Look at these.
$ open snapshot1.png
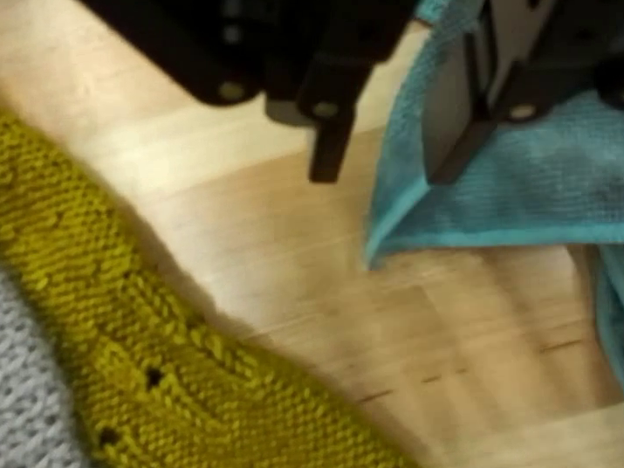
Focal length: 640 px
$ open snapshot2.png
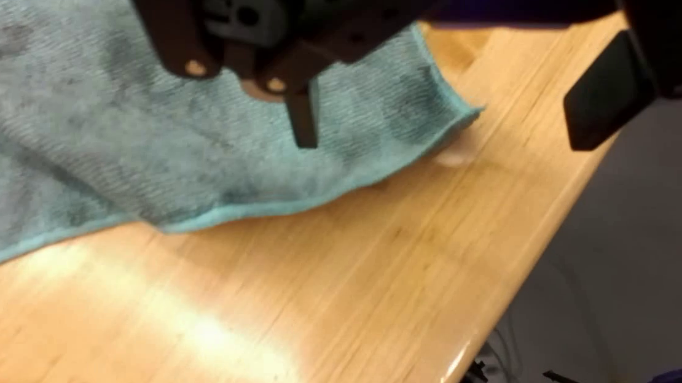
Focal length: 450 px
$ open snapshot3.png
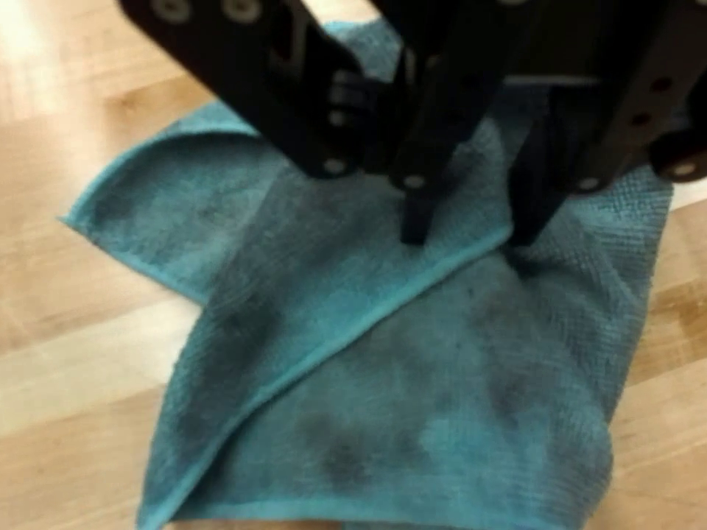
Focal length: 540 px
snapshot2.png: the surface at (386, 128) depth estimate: 20 centimetres
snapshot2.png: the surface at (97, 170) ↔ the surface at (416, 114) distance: 14 centimetres
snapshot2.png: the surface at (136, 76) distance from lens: 20 centimetres
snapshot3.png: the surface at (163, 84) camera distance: 19 centimetres
